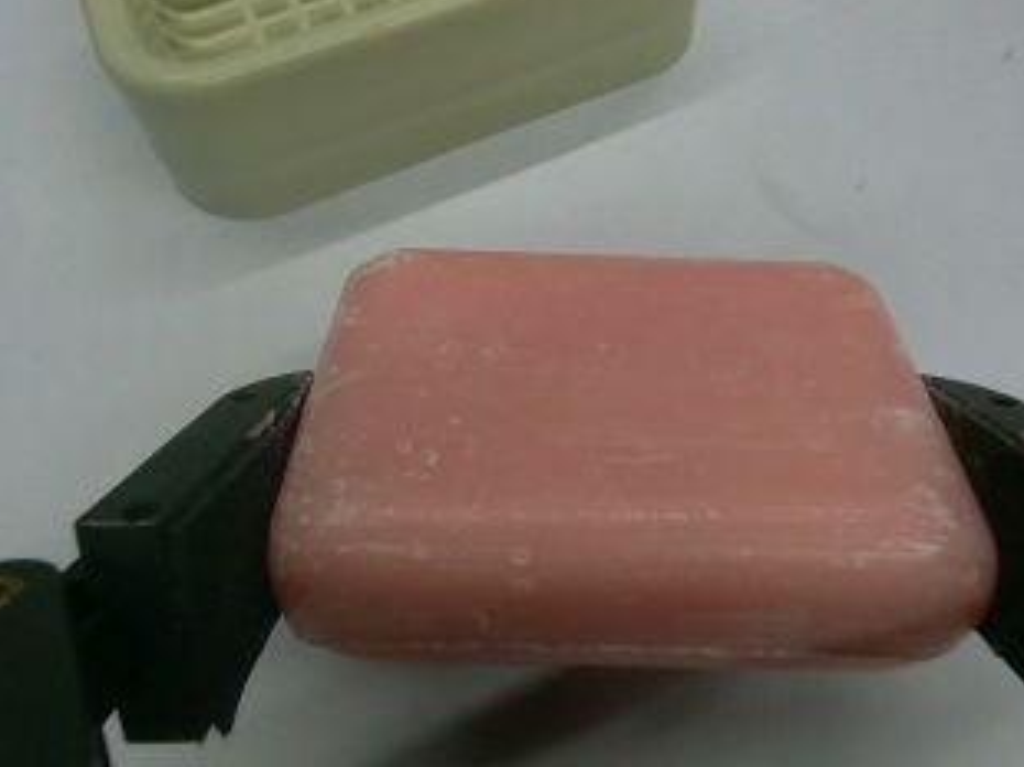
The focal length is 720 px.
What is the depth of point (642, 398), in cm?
8.0
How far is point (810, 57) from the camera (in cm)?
16.4
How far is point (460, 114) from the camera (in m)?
0.15
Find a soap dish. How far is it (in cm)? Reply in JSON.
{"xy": [302, 80], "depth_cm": 12.7}
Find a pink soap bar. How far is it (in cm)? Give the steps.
Location: (622, 474)
Edges: (295, 449), (961, 472)
Size in the image = √((961 − 295)² + (472 − 449)²) = 666 px
Actual size ≈ 7.0 cm
Distance = focal length × actual size ÷ size in the image = 720 × 7.0 ÷ 666 = 7.6 cm
